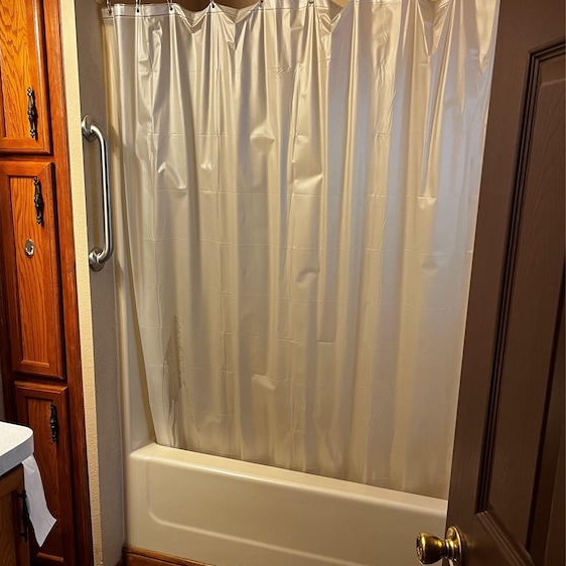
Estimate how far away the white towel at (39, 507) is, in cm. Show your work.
Edge pixels: (25, 459), (47, 537)
Real size ≈ 20.7 cm
Size in the image = sqrt((47 - 25)^2 + (537 - 459)^2) = 81 px
Focal length ≈ 620 px
Distance from the camera = focal length * real size / size in the image = 620 * 20.7 / 81 = 158.4 cm
